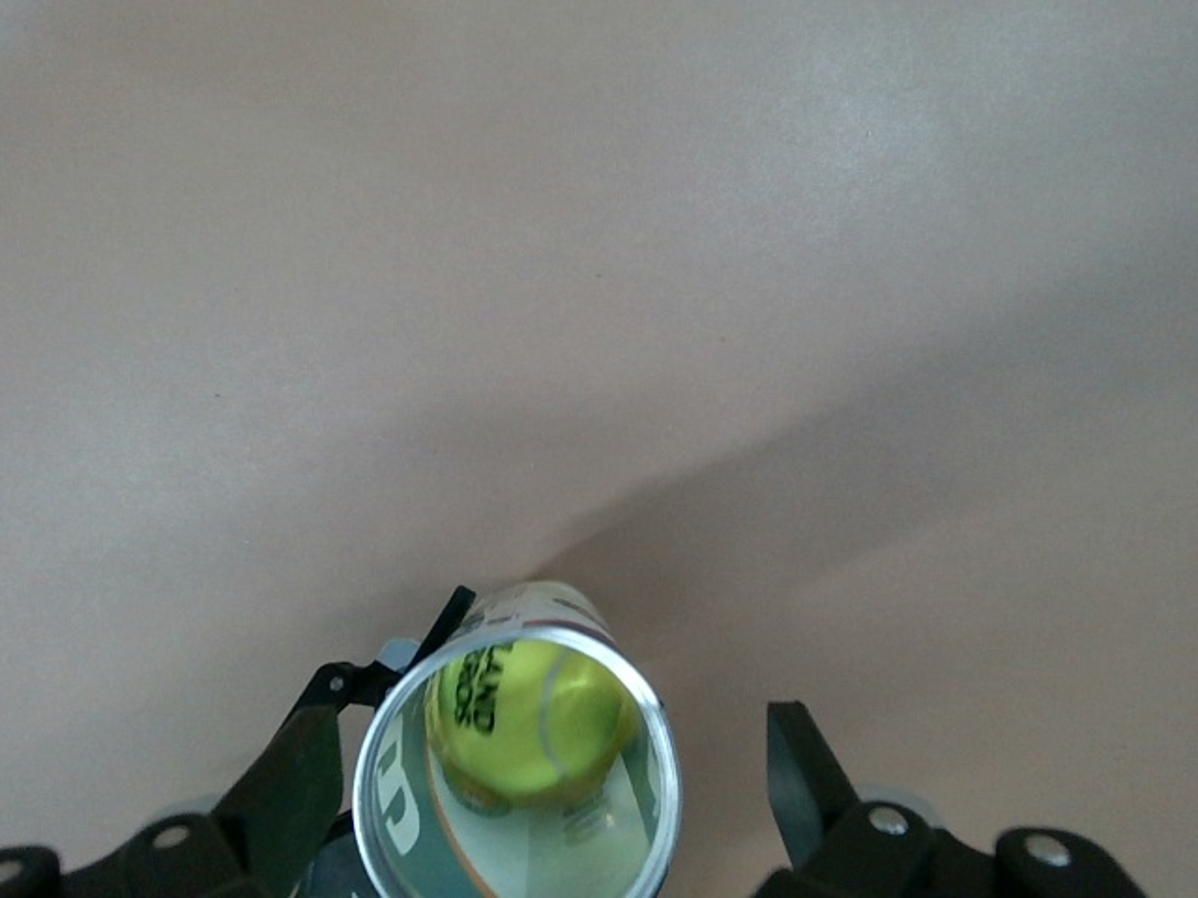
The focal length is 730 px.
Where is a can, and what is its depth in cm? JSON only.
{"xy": [431, 840], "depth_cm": 23.1}
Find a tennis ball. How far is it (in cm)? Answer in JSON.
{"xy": [530, 721], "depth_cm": 25.5}
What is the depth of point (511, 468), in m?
0.372
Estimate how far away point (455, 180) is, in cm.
34.6
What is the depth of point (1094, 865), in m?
0.092
